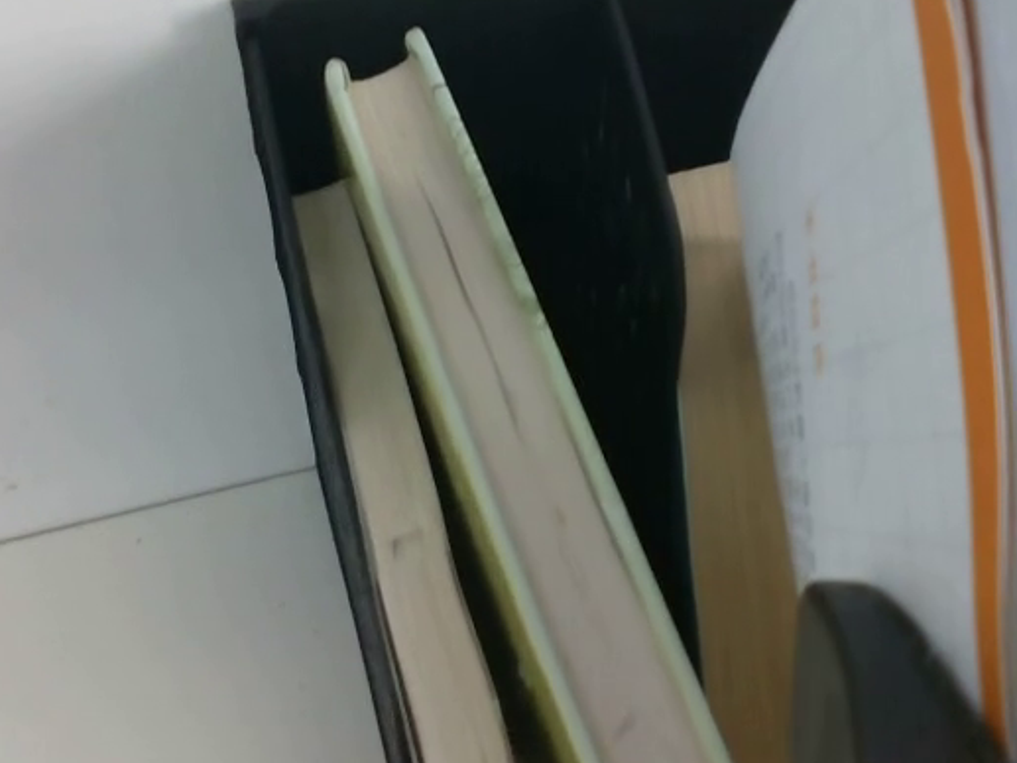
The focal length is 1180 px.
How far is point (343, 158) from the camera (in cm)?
25.9
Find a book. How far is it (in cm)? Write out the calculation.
Pixel: (610, 677)
Opposite edges: (451, 476), (585, 420)
Apparent size = √((585 - 451)² + (476 - 420)²) = 145 px
True size ≈ 2.7 cm
Depth = focal length × true size / apparent size = 1180 × 2.7 / 145 = 22.0 cm
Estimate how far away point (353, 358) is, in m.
0.247
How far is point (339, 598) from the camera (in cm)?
50.6
